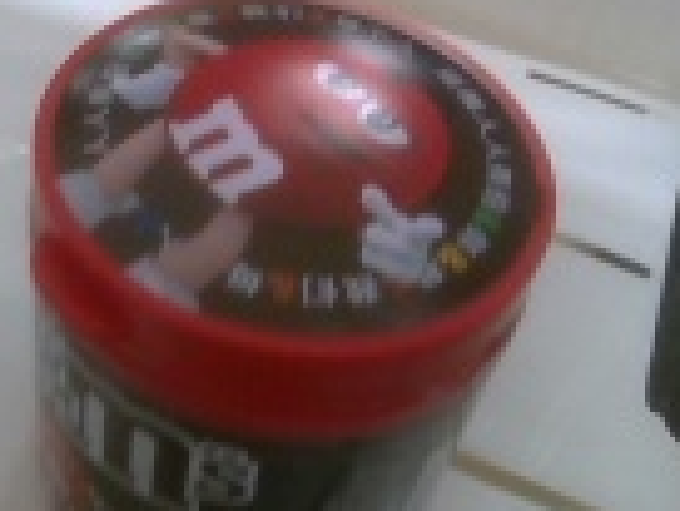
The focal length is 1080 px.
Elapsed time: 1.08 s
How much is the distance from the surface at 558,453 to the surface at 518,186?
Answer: 0.090m
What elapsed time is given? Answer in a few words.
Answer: 1.08 s
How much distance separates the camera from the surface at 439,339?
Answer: 0.119m
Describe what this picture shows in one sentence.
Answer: A blurry close-up shows a round M&M's container with a red-rimmed lid picturing a red candy character, standing on a pale surface.
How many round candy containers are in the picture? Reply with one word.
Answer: One
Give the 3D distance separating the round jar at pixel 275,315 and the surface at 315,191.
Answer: 0.017m
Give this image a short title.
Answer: M&M's container with red lid
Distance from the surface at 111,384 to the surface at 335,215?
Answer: 0.032m
